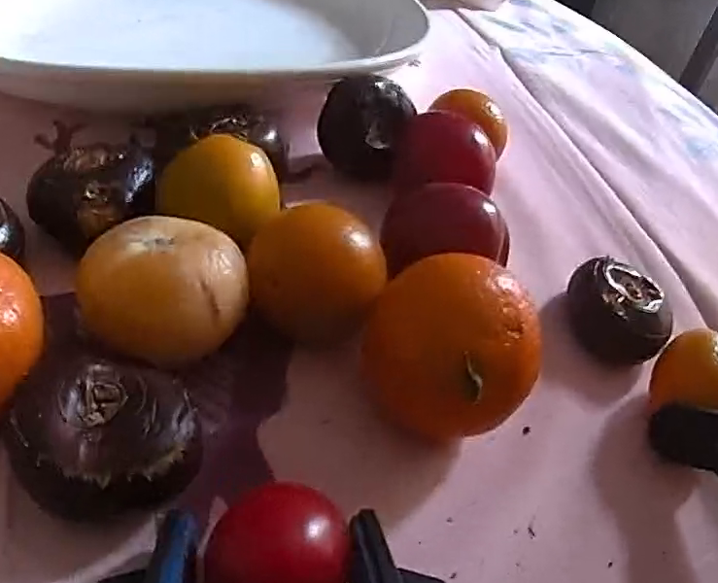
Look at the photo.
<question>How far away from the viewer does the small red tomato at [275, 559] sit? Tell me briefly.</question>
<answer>95 mm from the camera.</answer>
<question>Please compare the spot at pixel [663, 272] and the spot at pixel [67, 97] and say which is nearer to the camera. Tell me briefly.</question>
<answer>The spot at pixel [67, 97].</answer>
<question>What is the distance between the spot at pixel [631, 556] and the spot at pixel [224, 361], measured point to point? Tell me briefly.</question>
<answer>122 mm</answer>
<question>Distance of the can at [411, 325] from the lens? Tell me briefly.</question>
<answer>I'd need a view that shows the can, and this one doesn't.</answer>
